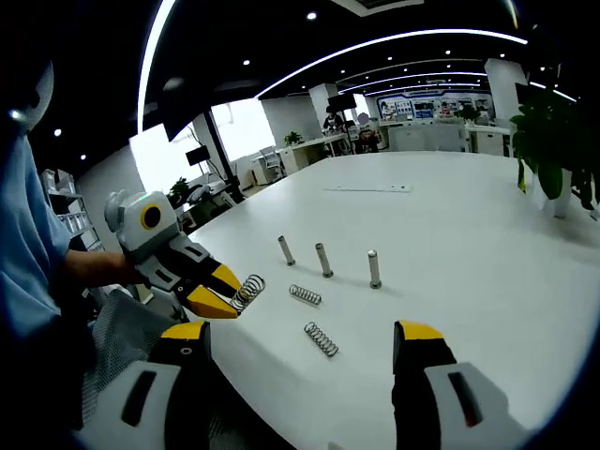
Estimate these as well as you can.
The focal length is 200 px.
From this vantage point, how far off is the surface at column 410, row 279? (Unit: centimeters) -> The distance from the camera to the surface at column 410, row 279 is 24.2 cm.
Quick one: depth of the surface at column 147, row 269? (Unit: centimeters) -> From the viewpoint of this photo, the surface at column 147, row 269 is 16.1 cm away.
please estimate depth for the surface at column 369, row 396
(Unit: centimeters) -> The surface at column 369, row 396 sits 13.2 cm from the camera.
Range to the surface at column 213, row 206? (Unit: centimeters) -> The scene depth at the surface at column 213, row 206 is 256.3 cm.
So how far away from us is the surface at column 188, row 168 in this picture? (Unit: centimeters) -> The camera is separated from the surface at column 188, row 168 by 377.7 cm.
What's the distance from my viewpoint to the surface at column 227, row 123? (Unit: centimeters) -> The z-distance from the camera to the surface at column 227, row 123 is 413.5 cm.
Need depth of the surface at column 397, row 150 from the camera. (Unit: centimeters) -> Seen from the camera, the surface at column 397, row 150 lies at a depth of 99.8 cm.
